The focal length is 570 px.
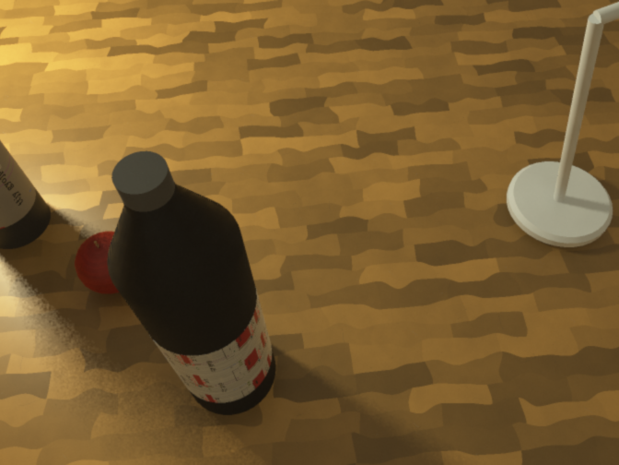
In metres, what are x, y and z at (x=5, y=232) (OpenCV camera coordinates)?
(-0.336, 0.000, 0.633)

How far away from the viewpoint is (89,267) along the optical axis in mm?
576

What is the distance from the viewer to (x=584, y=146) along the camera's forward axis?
27.82 inches

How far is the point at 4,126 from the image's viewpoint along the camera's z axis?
0.769 m

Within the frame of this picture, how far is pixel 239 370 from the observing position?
46.3 cm

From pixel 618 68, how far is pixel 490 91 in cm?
19.0

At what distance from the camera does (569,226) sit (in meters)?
0.621

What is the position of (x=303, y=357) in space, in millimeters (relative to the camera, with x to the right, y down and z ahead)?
(-6, 126, 572)

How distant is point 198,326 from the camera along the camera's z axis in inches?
14.79

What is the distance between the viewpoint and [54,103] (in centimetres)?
78.9

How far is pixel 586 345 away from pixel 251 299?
0.361 m

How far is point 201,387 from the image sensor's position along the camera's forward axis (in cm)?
47.7

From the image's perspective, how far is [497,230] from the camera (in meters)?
0.644

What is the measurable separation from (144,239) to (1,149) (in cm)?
35.0

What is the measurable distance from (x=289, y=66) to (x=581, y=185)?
1.385 feet

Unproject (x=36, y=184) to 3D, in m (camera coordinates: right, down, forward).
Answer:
(-0.338, -0.059, 0.711)

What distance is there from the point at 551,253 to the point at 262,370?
34.9 cm

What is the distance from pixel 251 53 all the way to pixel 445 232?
0.399 meters
